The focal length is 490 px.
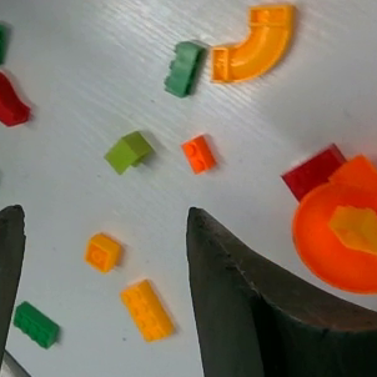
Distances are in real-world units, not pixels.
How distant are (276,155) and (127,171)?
80 mm

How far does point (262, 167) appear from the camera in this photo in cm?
22.7

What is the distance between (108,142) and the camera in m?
0.260

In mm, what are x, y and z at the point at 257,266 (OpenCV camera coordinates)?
(13, 15, 99)

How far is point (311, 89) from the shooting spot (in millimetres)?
207

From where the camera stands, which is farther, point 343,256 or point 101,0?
point 101,0

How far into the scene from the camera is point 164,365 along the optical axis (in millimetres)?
293

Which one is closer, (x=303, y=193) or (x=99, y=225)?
(x=303, y=193)

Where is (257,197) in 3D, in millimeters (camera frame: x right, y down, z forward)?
(31, 4, 233)

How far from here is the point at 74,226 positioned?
0.291 meters

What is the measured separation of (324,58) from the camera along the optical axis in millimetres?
201

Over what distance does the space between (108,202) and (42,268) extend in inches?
3.12

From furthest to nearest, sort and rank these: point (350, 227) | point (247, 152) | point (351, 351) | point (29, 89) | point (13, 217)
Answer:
1. point (29, 89)
2. point (247, 152)
3. point (350, 227)
4. point (13, 217)
5. point (351, 351)

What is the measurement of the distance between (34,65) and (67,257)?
0.119 metres

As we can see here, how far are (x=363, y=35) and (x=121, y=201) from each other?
0.144m

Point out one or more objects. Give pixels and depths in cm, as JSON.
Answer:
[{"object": "green brick", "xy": [185, 67], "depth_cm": 22.1}, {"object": "red brick", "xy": [312, 170], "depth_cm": 20.9}, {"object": "small round orange dish", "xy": [346, 268], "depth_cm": 20.8}]

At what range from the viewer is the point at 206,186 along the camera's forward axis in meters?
0.243

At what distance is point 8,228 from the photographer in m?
0.123
